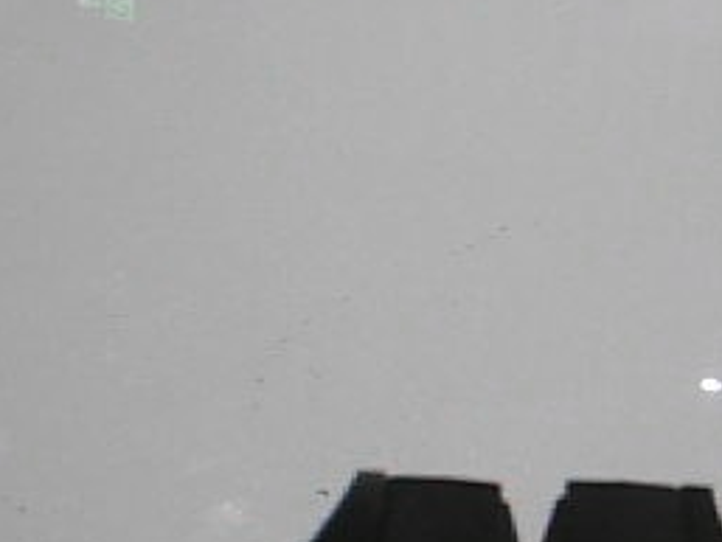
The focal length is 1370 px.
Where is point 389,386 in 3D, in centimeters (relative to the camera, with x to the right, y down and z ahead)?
(0.8, 3.3, 39.8)

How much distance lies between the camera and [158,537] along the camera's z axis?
346mm

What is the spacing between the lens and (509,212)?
486 millimetres

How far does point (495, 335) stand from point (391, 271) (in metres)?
0.05

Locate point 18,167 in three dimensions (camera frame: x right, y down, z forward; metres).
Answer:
(-0.121, -0.037, 0.513)

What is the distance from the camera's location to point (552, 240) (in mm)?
469

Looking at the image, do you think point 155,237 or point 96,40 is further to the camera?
point 96,40

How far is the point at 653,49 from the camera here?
2.022 feet

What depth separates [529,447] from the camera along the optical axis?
0.37 m

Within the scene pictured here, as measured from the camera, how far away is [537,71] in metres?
0.59

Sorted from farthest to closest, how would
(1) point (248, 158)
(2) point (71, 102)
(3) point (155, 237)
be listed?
(2) point (71, 102) > (1) point (248, 158) > (3) point (155, 237)

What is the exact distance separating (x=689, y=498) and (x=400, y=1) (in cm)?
57.0

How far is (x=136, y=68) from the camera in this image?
58.9 centimetres

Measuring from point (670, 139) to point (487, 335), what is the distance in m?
0.16

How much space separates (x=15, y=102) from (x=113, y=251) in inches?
4.90

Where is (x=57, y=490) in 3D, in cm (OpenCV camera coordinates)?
(-7.6, 5.5, 36.2)

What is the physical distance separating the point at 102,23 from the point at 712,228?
11.72 inches

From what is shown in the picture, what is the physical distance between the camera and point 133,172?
509mm

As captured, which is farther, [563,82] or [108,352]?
[563,82]

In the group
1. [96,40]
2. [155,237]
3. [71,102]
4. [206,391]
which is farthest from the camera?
[96,40]

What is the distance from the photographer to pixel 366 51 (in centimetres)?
60.8

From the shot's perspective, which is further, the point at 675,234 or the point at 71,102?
the point at 71,102
